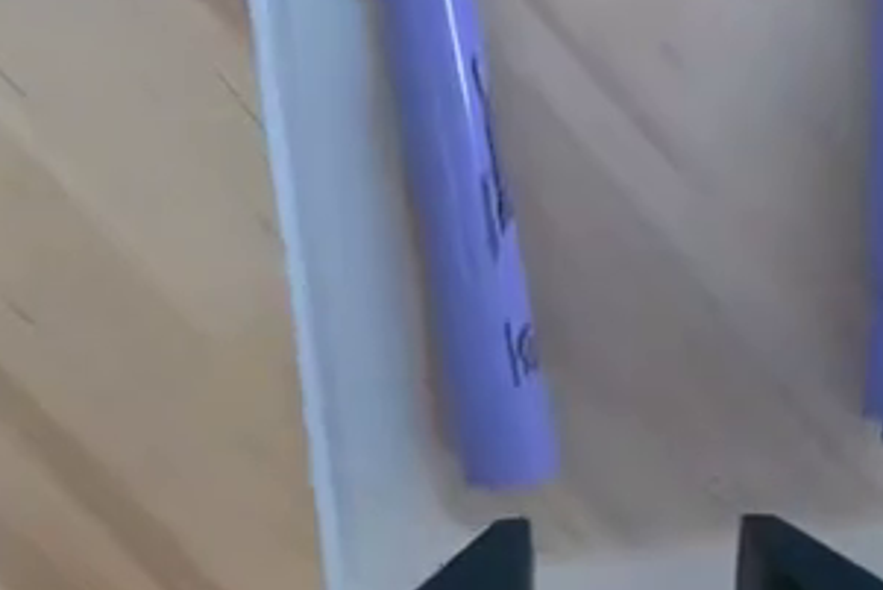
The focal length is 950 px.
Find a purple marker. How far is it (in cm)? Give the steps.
Position in the image: (494, 385)
Opposite edges: (411, 179), (497, 165)
Size in the image = √((497 - 411)² + (179 - 165)²) = 87 px
True size ≈ 1.5 cm
Distance = focal length · true size / size in the image = 950 · 1.5 / 87 = 16.4 cm
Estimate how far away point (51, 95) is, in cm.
17.6
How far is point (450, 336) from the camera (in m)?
0.168
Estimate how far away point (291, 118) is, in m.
0.178
